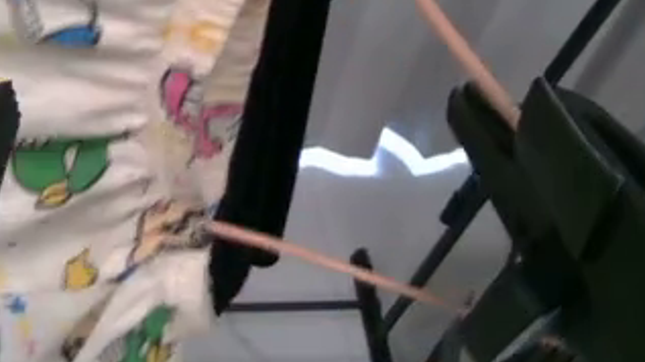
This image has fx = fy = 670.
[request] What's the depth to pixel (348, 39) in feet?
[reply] ~4.6 ft.
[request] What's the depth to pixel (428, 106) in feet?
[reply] ~5.4 ft.
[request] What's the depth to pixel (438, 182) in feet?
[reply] ~5.7 ft.
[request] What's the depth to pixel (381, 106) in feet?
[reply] ~5.3 ft.
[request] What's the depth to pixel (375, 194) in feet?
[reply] ~5.5 ft.
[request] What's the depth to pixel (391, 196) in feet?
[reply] ~5.5 ft.
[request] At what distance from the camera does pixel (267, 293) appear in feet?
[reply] ~4.8 ft.
